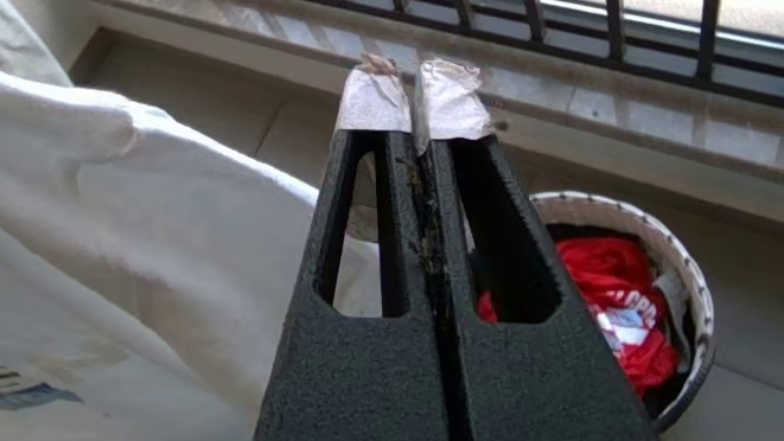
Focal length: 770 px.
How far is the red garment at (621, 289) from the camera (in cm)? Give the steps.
True size ≈ 20.1 cm
Opposite edges: (592, 237), (670, 375)
Size in the image = √((670 − 592)² + (375 − 237)²) = 159 px
Distance = focal length × true size / size in the image = 770 × 20.1 / 159 = 97.3 cm
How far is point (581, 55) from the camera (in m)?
1.195
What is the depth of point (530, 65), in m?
1.271
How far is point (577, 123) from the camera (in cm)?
120.6
